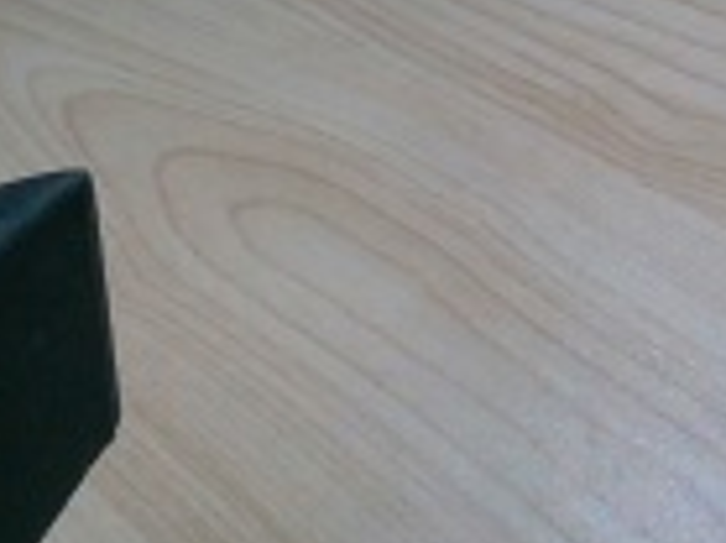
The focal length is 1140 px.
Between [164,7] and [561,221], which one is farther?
[164,7]

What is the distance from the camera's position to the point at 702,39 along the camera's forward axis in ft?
0.954

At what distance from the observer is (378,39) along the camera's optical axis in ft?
1.045

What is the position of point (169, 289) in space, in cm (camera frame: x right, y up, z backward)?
(-4.1, -0.3, -26.4)

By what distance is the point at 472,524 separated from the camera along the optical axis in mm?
206

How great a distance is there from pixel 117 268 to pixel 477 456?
10.1 centimetres

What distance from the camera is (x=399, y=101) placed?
297 mm

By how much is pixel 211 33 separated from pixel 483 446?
17.0 cm

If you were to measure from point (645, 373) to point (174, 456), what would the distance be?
9.1 centimetres

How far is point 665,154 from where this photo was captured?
26.3 cm

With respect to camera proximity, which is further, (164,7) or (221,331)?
(164,7)

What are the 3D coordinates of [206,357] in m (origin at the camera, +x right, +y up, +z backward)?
(-0.031, -0.017, -0.247)

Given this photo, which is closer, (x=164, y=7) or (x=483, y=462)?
(x=483, y=462)

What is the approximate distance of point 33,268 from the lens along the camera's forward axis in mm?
88

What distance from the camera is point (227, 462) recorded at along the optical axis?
228mm

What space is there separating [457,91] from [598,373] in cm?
10.1

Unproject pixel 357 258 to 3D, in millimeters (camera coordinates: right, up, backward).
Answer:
(0, 3, -259)

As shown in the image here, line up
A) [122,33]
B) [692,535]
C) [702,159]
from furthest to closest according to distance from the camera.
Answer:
[122,33], [702,159], [692,535]

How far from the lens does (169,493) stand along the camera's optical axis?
22.5cm

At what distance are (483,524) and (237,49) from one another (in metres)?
0.173

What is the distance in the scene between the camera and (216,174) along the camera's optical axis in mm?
289

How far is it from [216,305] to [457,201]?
5.8 cm

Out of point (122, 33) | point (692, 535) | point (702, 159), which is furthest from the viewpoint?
point (122, 33)
